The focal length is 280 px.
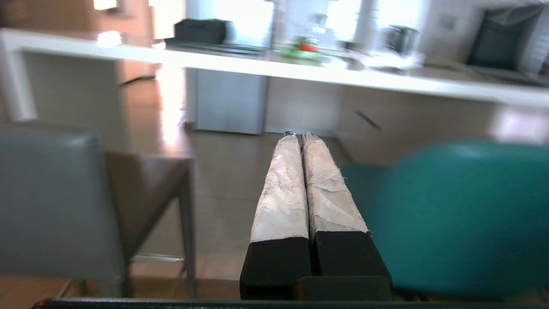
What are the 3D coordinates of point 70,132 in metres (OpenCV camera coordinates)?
(-0.253, -0.032, 0.338)

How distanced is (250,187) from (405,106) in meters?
1.01

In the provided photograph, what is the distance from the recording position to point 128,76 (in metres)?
3.79

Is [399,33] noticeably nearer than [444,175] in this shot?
No

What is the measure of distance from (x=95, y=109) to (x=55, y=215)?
912 millimetres

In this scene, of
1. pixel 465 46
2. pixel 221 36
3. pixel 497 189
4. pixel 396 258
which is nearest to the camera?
pixel 497 189

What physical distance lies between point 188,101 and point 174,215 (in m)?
1.34

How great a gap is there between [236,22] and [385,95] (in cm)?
129.1

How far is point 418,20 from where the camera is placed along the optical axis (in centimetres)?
226.5

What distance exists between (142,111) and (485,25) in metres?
2.95

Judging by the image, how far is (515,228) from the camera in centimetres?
38.2

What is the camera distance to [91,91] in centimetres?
108.7

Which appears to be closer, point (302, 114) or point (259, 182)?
point (259, 182)

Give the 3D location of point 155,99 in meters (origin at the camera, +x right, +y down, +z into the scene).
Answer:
(-1.453, -0.714, 3.354)

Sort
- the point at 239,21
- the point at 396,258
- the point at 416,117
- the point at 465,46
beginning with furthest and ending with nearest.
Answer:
1. the point at 239,21
2. the point at 465,46
3. the point at 416,117
4. the point at 396,258

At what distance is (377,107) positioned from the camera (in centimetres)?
177.2

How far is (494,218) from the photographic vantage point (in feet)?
1.23

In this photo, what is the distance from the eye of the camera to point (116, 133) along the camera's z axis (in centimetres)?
131.3

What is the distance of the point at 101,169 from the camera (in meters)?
0.36

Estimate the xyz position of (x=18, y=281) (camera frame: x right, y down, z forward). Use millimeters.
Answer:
(-942, 449, 1003)

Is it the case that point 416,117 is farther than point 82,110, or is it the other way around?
point 416,117

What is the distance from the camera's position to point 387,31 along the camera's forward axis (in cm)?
228.8

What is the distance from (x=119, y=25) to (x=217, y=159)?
2885 mm
